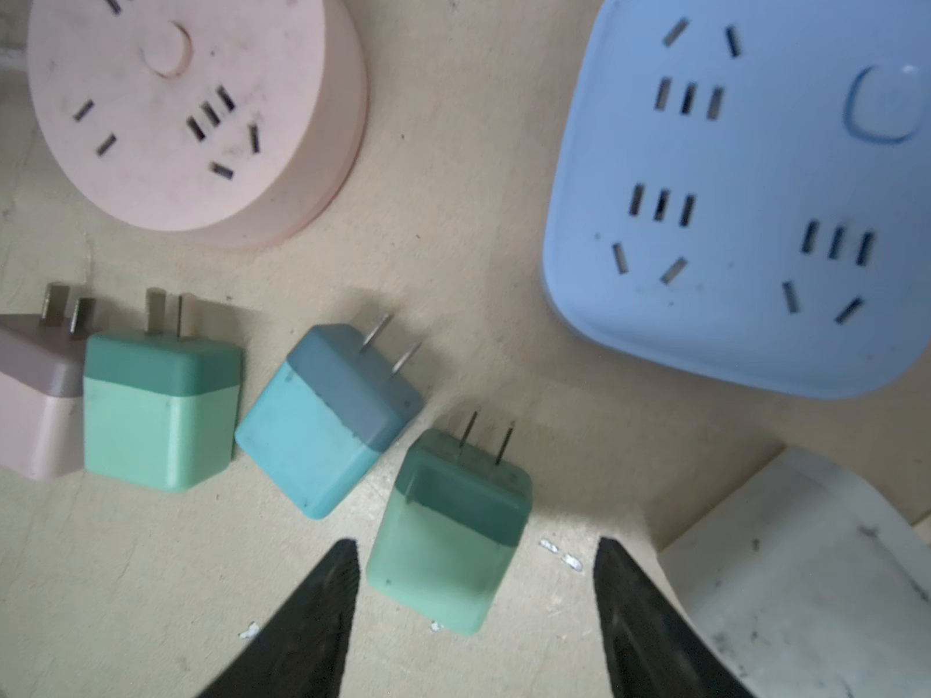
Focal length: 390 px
> Sweeping a sheet leftward across the whole view, which ends up covered first: the round pink socket or the green plug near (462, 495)?
the green plug
> For someone standing across from the camera and looking straight back at it, is the green plug to the right or left of the round pink socket?
left
> If you read the image row by row starting at the top edge, which of the round pink socket or the green plug comes up first?
the round pink socket
> With y measured downward from the top of the image, whose center has the lower y number, the green plug or the round pink socket?
the round pink socket
